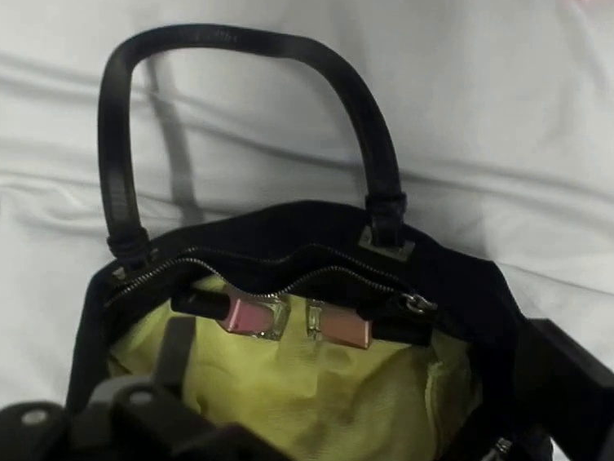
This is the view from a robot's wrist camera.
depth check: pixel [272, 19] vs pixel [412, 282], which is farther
Probably pixel [272, 19].
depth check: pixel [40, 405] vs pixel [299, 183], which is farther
Probably pixel [299, 183].
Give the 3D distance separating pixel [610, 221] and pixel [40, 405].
Around 42.3 centimeters.
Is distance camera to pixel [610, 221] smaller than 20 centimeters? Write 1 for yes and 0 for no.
0
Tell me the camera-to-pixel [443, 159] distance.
About 42.6 centimeters.
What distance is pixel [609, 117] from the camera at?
The depth is 42.3 centimeters.
